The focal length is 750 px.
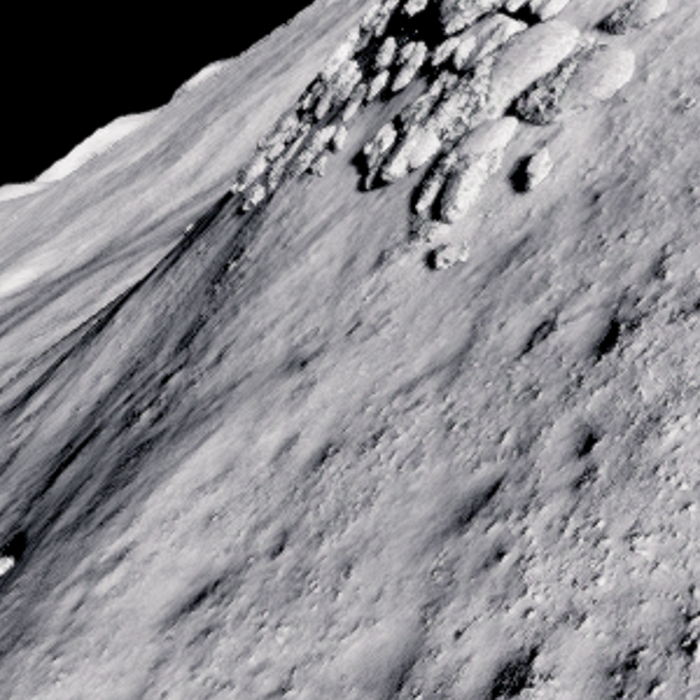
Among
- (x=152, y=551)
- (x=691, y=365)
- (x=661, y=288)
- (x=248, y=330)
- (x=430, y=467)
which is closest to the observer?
(x=691, y=365)

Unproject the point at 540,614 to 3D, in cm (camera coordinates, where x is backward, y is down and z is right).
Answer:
(-572, 217, 156)

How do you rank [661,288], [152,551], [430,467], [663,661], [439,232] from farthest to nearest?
[439,232] > [152,551] > [430,467] > [661,288] > [663,661]

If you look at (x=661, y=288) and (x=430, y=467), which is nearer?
(x=661, y=288)

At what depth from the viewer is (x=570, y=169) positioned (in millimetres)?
10508

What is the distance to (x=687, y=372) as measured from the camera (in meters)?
6.42

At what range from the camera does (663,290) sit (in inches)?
292

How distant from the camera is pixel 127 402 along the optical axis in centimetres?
1801

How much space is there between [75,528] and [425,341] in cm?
767

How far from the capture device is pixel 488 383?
8.46 metres

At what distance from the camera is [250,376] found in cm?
1355

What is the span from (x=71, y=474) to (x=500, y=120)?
1172cm

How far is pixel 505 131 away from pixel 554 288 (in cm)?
410

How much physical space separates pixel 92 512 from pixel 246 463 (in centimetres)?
422

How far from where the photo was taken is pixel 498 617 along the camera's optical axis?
19.7ft

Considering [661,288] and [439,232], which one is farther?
[439,232]

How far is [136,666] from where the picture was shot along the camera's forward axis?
9.22 metres

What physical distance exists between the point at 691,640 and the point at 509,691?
149cm

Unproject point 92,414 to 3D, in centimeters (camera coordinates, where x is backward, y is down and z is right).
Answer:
(-2103, 186, -673)

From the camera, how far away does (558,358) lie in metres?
7.87

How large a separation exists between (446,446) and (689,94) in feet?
18.2

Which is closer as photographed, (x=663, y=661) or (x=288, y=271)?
(x=663, y=661)

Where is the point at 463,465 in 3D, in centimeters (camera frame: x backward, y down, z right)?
(-774, 123, 122)
